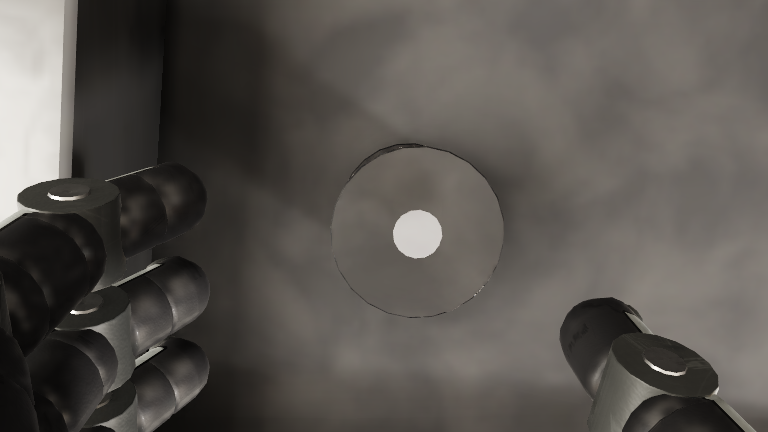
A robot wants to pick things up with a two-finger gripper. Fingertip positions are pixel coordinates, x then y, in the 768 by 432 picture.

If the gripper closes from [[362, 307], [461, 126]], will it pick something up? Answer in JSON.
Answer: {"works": true}

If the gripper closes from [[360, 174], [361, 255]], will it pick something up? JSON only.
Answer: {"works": false, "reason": "too_narrow"}

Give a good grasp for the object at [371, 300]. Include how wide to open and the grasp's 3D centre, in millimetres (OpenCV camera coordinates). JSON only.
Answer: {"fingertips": [[313, 259], [511, 179]], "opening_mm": 75, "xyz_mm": [10, 1, 197]}

